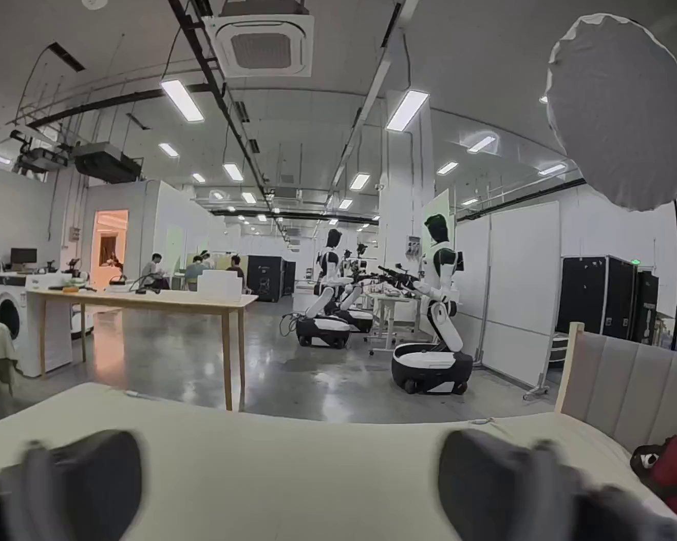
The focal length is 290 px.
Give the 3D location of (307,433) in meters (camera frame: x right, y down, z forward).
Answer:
(-0.081, 0.499, 0.799)

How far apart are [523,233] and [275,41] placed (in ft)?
10.302

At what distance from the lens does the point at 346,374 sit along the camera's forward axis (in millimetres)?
2742

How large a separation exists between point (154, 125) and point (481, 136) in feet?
28.927

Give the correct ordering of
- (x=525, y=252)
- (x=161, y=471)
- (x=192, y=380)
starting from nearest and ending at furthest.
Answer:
(x=161, y=471), (x=192, y=380), (x=525, y=252)

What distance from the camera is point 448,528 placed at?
407 millimetres

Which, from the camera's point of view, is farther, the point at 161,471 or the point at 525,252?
the point at 525,252

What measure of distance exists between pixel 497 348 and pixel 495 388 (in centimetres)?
54.7

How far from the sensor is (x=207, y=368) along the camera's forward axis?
8.474 ft

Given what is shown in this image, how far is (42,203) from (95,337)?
16.164 ft

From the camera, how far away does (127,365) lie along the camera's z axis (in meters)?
2.211

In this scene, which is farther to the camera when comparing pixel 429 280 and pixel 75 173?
pixel 75 173

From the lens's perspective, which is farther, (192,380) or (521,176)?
(521,176)

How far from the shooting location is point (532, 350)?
238.9cm

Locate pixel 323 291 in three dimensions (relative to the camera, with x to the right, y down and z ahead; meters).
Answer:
(-0.187, 0.276, 3.780)

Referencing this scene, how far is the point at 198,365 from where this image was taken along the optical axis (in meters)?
2.624

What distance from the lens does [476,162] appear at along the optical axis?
764.1 cm

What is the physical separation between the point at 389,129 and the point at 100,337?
17.664 feet

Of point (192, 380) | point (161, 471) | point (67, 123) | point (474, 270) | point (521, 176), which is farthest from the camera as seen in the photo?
point (521, 176)

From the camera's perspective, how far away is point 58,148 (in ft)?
13.778

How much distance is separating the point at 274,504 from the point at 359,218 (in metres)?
7.991

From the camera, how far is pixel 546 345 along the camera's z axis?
2.237 m

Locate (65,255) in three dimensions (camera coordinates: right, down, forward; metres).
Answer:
(-6.478, -0.540, 4.902)
